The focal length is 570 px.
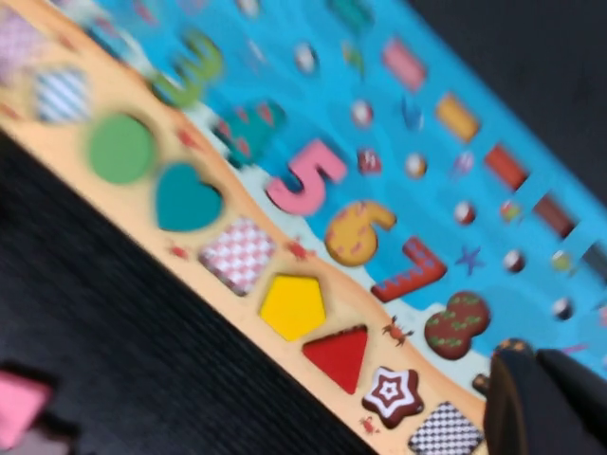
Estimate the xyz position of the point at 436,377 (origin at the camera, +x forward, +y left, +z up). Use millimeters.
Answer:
(317, -78, -79)

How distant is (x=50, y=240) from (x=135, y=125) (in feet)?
0.240

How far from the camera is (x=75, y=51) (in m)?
0.287

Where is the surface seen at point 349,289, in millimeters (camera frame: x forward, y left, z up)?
(310, -29, -30)

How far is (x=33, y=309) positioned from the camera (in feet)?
0.977

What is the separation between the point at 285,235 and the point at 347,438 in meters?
0.117

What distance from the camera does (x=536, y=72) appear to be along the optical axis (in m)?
0.310

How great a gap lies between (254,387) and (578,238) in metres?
0.197

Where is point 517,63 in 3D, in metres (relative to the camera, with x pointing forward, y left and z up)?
(0.309, -0.118, 0.092)

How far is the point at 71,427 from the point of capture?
303 millimetres

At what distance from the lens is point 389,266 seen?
1.024 feet

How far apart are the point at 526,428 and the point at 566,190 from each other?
27.0 cm

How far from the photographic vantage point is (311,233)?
0.307 m

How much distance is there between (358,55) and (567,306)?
181 mm

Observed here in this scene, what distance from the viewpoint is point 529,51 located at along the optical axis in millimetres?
309

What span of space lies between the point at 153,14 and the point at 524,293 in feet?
0.812

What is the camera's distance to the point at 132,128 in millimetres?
291

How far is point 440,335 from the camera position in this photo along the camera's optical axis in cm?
31.7
